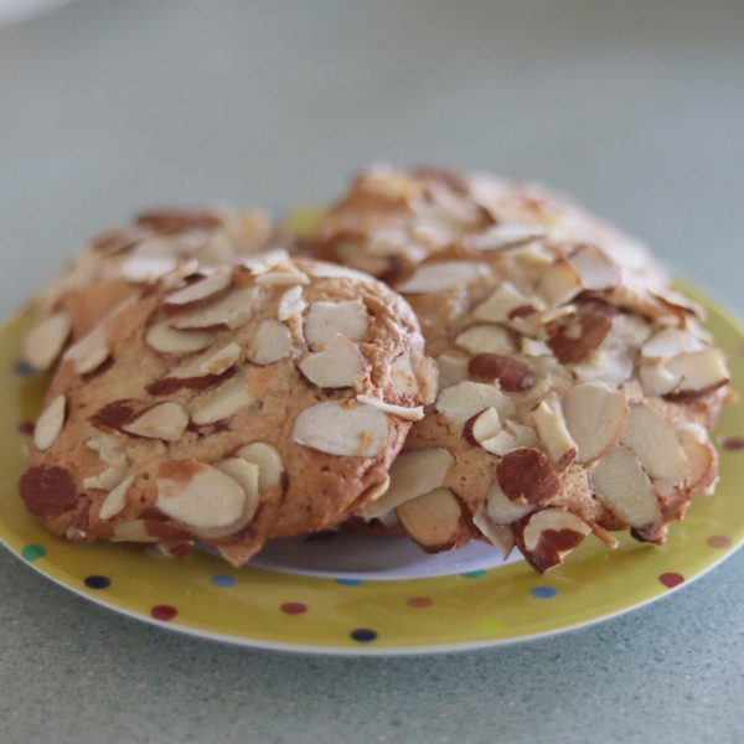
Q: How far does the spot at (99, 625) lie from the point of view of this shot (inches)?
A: 10.5 in
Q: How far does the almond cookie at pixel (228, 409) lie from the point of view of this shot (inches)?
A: 10.4 in
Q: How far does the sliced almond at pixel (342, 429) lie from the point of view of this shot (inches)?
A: 10.1 in
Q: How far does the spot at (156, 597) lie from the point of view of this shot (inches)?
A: 10.0 in
